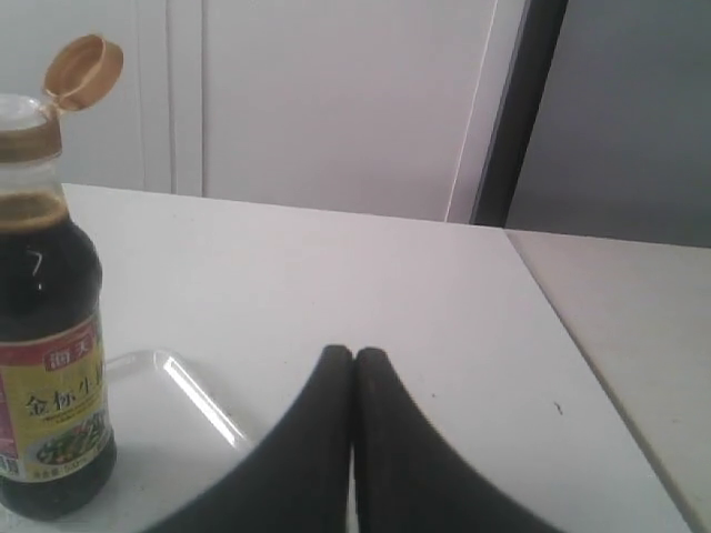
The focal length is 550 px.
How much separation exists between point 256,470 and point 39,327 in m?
0.24

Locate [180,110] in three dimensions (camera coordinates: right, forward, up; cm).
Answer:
(-34.0, 108.0, 25.9)

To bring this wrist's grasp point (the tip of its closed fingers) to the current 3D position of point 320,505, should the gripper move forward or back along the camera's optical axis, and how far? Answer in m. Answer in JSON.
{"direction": "back", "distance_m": 0.058}

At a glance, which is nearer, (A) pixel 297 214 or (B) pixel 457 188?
(A) pixel 297 214

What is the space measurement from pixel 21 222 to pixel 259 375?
0.24 metres

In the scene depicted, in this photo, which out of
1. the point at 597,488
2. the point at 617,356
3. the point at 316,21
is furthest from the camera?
the point at 316,21

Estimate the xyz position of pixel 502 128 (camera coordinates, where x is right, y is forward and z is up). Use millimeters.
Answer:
(282, 1040, 216)

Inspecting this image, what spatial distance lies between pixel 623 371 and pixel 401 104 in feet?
2.25

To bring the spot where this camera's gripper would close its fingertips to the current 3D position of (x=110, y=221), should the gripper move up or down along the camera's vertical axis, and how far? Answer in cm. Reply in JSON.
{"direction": "up", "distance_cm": 5.7}

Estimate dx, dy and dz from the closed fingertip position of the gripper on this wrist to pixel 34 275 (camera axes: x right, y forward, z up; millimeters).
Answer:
(-148, 137, 16)

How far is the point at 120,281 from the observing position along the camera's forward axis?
1.822 feet

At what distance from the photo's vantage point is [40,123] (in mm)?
247

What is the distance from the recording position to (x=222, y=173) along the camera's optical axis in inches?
44.70

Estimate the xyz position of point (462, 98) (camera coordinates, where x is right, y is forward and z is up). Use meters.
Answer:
(0.208, 1.047, 0.274)

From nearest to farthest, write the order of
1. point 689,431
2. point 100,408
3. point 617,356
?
1. point 100,408
2. point 689,431
3. point 617,356

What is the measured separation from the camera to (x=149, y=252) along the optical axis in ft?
2.01

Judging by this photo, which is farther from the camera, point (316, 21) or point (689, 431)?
point (316, 21)

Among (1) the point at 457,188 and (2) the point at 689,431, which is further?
(1) the point at 457,188

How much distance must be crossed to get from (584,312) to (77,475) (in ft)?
1.64

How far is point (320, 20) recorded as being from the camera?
3.272 feet

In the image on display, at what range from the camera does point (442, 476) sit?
0.07 metres

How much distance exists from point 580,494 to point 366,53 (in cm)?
83.8

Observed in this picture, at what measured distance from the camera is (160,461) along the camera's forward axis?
366 mm

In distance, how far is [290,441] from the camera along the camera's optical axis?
7.8cm

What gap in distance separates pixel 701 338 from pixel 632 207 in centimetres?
56.1

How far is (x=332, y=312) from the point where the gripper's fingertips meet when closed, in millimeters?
424

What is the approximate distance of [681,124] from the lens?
3.259 ft
